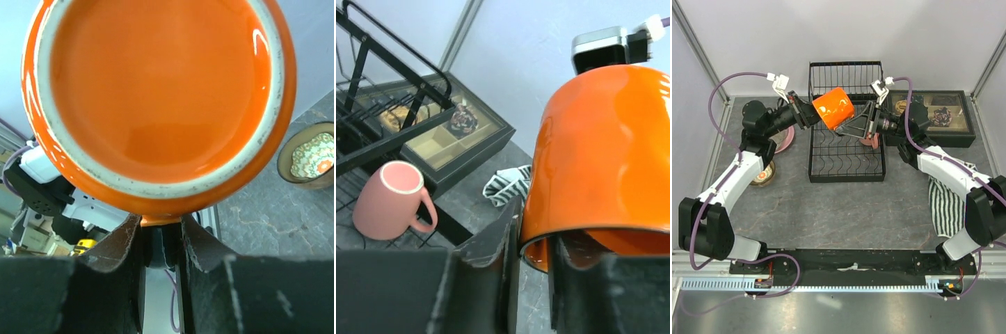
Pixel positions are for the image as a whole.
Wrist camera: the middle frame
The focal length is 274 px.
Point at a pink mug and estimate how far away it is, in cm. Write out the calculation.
Pixel: (387, 202)
Edge pixels: (354, 207), (429, 193)
Span in pixels = sqrt((429 - 354)^2 + (207 - 193)^2) = 76 px
Real span ≈ 10.6 cm
Distance from the camera = focal length * real span / span in pixels = 274 * 10.6 / 76 = 38.2 cm
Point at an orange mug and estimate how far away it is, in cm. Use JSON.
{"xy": [623, 160], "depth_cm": 9.7}
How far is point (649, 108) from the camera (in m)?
0.11
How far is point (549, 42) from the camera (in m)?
0.74
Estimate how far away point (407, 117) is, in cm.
37.7
